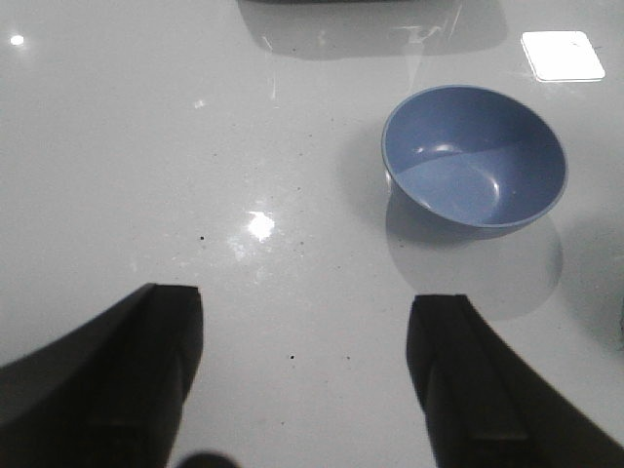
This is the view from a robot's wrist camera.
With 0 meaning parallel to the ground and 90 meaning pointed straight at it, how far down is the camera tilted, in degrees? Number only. 60
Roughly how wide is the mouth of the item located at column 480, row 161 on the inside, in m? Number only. 0.13
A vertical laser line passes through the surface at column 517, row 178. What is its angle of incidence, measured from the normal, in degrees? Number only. 62
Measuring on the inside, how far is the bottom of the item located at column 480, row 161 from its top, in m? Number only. 0.06
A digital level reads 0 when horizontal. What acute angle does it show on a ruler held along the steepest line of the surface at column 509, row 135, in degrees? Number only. 69
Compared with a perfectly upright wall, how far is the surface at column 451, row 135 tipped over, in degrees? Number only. 33
